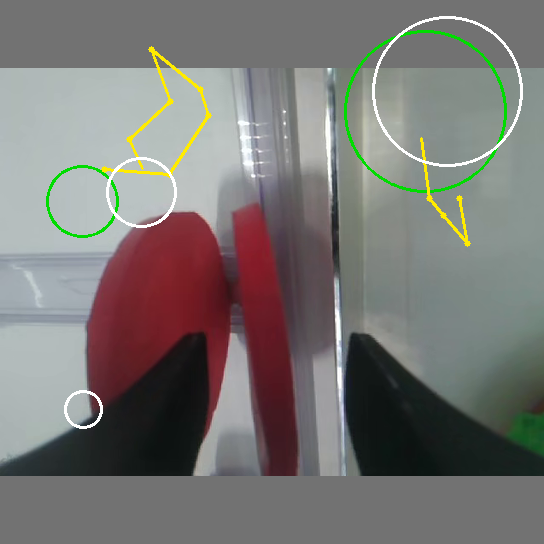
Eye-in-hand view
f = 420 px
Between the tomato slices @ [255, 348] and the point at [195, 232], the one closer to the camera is the tomato slices @ [255, 348].
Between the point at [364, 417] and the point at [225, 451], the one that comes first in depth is the point at [364, 417].
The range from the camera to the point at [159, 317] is 11.5 cm.
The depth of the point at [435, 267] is 15.6 cm.
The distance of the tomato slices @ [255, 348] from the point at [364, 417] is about 3.0 cm.
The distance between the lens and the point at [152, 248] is 11.2 cm.
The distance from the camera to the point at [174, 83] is 15.0 cm.
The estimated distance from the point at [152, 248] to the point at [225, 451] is 14.2 cm.
